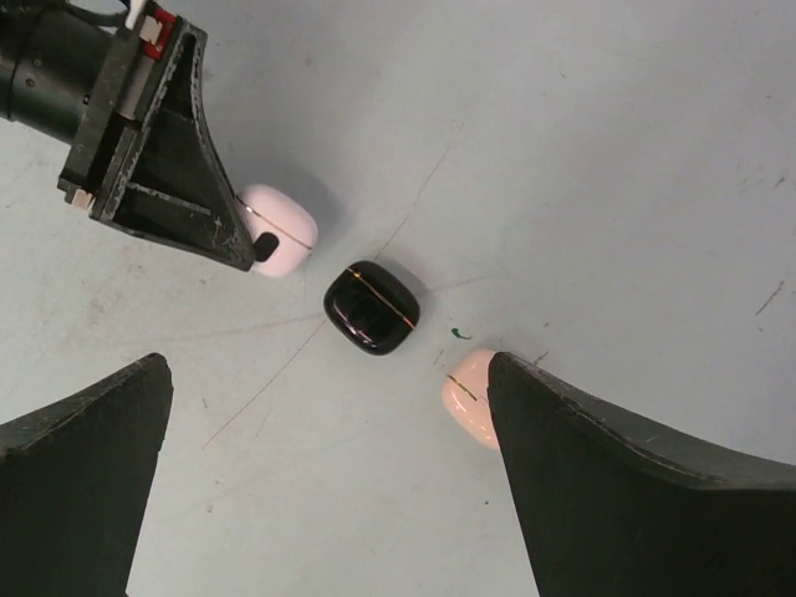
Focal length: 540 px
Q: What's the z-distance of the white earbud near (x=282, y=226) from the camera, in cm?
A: 29.6cm
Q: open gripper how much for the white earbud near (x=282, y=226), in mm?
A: 37mm
